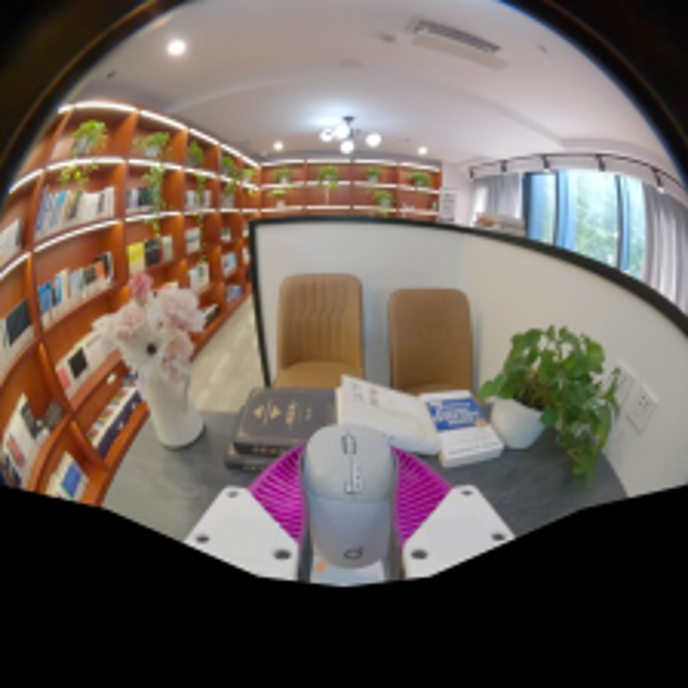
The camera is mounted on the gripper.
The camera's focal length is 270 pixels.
What's the distance from my viewpoint to point (324,284), in feet? 4.2 ft.
Using depth, how far is point (560,274) from point (370,207), in feet? 13.6 ft.
Along the viewing direction, how far away is point (204,228), in feet? 8.4 ft.
What depth does the camera see point (370,207) at, in feet? 13.7 ft.
in the picture how much farther away point (394,204) is than point (336,320)
Use feet. 9.3 ft.
